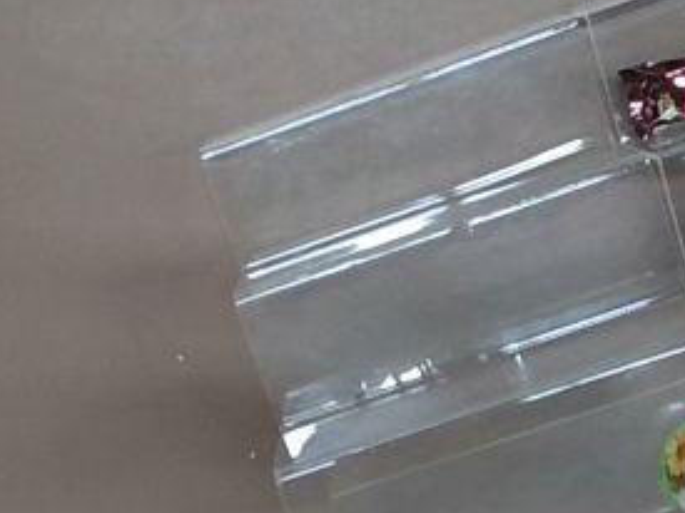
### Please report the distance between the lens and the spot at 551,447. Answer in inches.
19.9 inches, roughly.

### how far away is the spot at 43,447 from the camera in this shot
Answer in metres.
Roughly 0.619 metres.

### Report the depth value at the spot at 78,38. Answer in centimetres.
The camera is 57.7 centimetres from the spot at 78,38.

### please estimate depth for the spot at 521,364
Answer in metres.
0.590 metres.

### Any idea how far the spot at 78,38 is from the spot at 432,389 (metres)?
Best guess: 0.296 metres.

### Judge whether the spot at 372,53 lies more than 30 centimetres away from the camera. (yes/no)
Yes.

